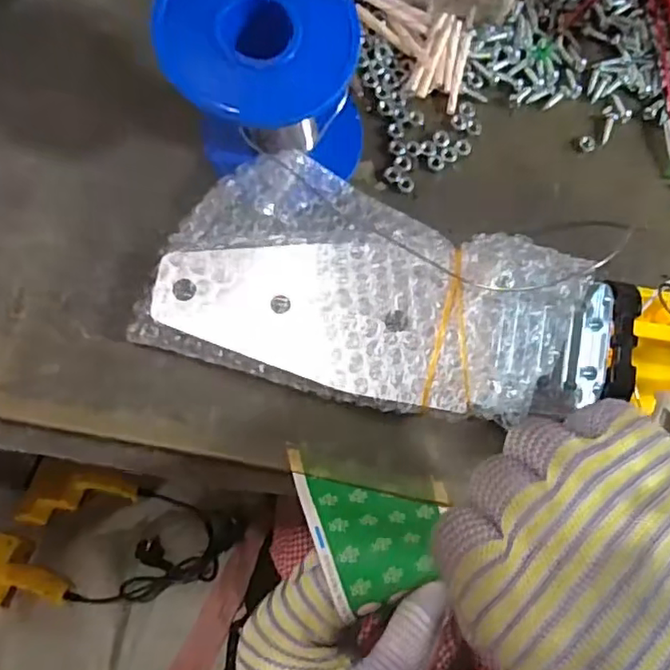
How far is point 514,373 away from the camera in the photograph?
229 mm

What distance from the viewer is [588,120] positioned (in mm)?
280

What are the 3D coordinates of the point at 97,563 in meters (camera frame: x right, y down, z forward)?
(-0.348, 0.352, 0.951)

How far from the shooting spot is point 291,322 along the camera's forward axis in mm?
249

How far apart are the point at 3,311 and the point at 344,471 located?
5.88 inches

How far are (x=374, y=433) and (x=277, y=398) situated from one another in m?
0.043

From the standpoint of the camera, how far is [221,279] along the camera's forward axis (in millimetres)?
257

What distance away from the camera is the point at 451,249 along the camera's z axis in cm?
24.8

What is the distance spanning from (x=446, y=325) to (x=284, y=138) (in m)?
0.102

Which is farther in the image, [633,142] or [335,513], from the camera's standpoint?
[633,142]

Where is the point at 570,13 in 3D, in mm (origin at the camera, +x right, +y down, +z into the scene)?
(112, -147, 287)

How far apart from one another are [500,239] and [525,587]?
0.469ft

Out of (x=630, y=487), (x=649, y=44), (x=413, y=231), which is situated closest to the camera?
(x=630, y=487)

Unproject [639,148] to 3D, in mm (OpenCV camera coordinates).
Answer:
(145, -87, 278)

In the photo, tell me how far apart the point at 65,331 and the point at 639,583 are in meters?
0.236

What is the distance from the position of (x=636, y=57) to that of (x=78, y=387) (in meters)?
0.287

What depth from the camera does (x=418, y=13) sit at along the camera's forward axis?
0.942 ft

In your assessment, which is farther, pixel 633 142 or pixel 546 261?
pixel 633 142

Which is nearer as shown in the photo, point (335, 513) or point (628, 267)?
point (335, 513)

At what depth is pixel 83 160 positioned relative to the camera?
0.284 meters

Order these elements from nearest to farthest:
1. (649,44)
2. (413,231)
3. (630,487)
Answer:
(630,487) → (413,231) → (649,44)

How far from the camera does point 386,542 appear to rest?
227 mm

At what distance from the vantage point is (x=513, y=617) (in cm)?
15.0
